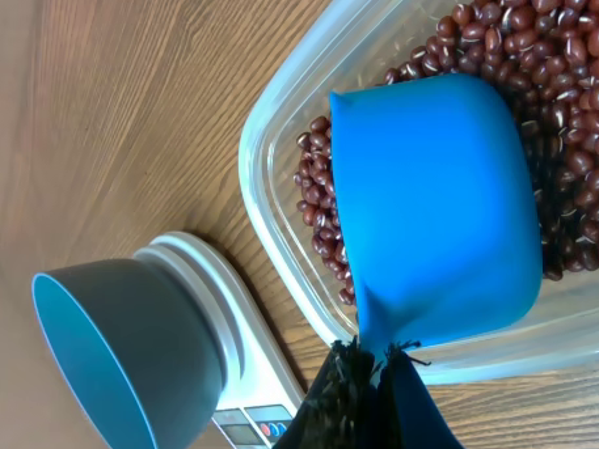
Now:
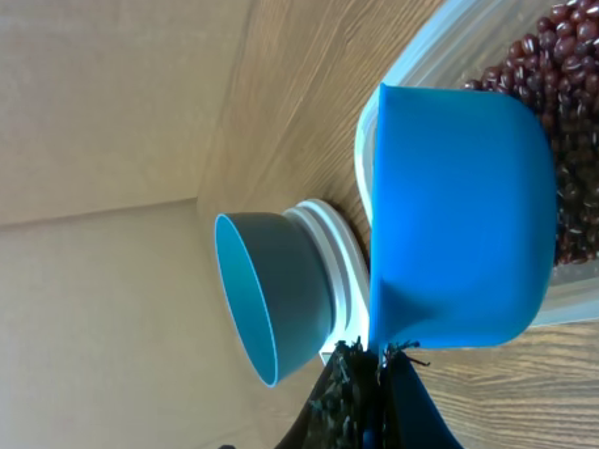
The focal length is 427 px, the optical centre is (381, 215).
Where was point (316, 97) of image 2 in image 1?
[157, 106]
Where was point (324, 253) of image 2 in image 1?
[200, 298]
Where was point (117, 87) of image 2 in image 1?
out of view
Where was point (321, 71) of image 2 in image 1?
[160, 73]
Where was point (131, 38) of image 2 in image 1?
out of view
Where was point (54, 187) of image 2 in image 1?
out of view
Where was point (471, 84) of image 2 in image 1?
[391, 73]
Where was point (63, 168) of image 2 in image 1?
out of view
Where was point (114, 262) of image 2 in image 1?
out of view
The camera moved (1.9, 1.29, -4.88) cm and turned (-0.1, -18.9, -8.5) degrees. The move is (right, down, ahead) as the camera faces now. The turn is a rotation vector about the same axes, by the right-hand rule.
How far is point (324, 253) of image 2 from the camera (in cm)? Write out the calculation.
Same point in image 1: (200, 298)
Lens distortion: small
Without the rotation = (200, 298) rotated by (0.1, 18.9, 8.5) degrees = (341, 275)
Parallax in y = 275 - 253 = 22 px
Pixels from centre = 275 - 215 = 60 px
Depth = (focal length * move down - pixels from centre * move ahead) / parallax = (427 * 1.29 - 60 * (-4.88)) / 22 = (550.83 - (-292.8)) / 22 = 843.63 / 22 = 38.3 cm
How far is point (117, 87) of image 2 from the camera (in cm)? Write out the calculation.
Same point in image 1: out of view, so can't triangulate
Depth: about 59.0 cm
